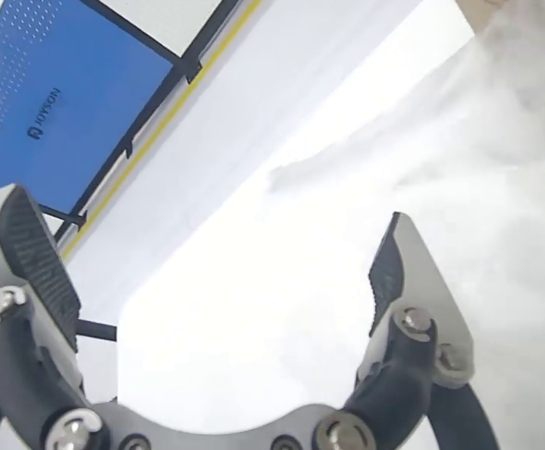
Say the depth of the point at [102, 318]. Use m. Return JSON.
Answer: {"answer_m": 1.83}
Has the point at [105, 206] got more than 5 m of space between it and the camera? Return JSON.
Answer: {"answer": false}
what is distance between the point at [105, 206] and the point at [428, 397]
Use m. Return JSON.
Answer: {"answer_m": 2.59}
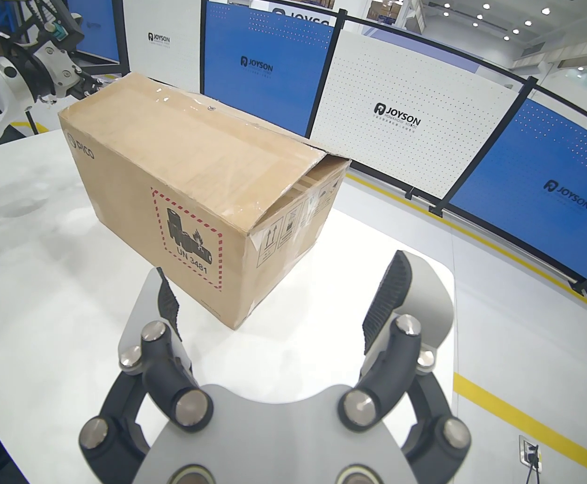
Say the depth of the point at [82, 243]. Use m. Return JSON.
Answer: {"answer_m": 0.32}
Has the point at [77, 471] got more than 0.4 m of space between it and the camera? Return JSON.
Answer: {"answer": false}
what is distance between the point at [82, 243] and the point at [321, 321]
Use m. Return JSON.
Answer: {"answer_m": 0.37}
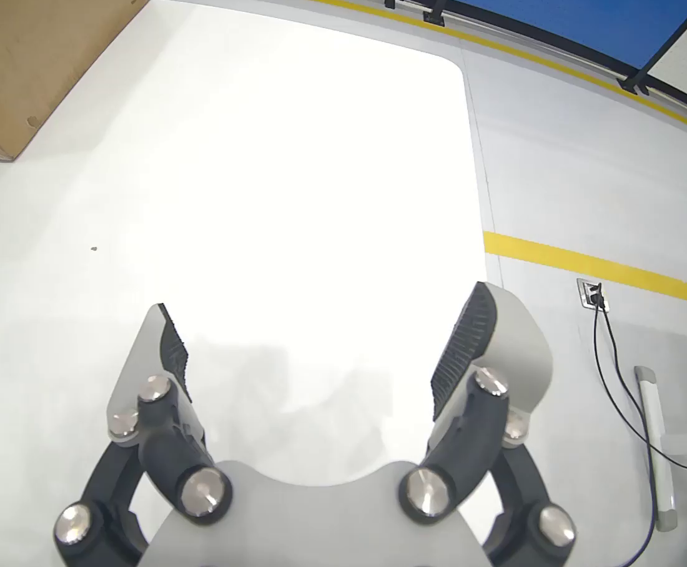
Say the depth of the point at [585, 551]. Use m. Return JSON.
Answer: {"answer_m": 0.74}
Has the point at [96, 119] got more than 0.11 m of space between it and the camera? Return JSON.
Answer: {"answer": true}
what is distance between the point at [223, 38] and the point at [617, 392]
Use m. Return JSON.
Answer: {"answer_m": 1.36}
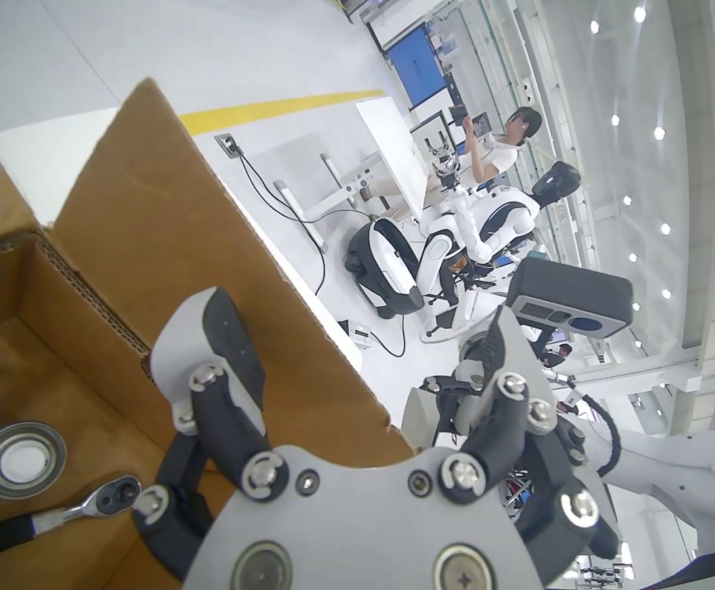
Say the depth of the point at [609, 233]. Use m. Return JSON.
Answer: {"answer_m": 5.93}
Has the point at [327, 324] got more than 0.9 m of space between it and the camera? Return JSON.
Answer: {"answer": false}
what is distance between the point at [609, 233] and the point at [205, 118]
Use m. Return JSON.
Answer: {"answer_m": 8.02}
